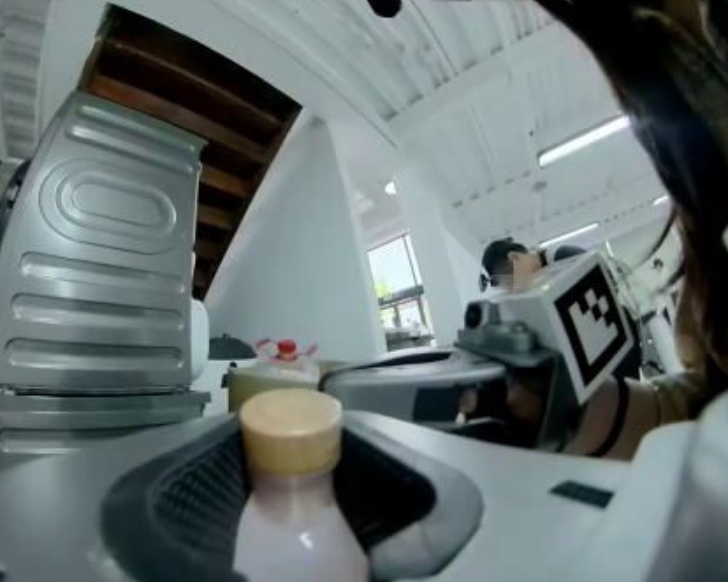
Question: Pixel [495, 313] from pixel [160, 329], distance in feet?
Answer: 2.1

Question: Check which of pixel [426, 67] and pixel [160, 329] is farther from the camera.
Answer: pixel [426, 67]

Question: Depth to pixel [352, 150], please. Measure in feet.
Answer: 6.0

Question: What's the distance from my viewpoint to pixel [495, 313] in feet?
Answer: 0.6

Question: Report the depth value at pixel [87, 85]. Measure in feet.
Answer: 2.0

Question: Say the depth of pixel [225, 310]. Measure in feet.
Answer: 6.2

